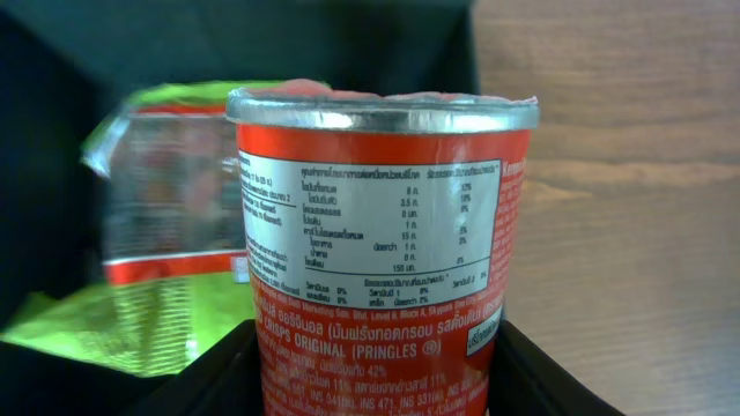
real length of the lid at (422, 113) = 0.057 m
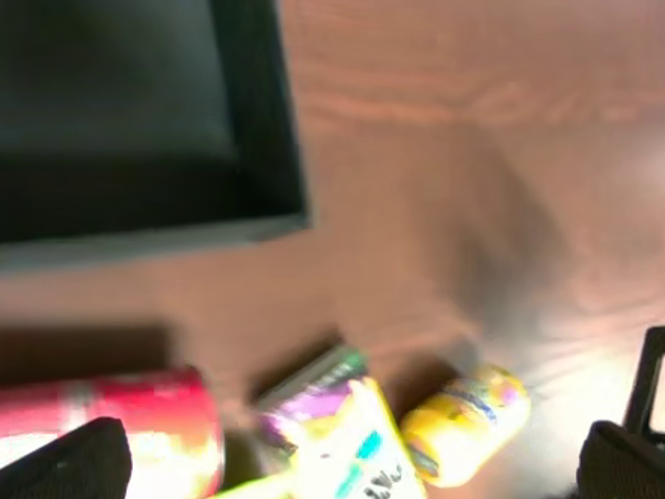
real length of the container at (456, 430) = 0.102 m
